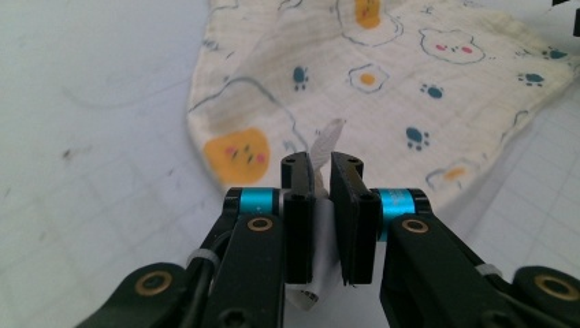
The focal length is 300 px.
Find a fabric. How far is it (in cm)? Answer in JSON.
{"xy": [431, 75], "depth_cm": 21.9}
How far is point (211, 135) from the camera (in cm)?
16.2
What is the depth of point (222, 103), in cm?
17.2
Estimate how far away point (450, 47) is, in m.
0.25
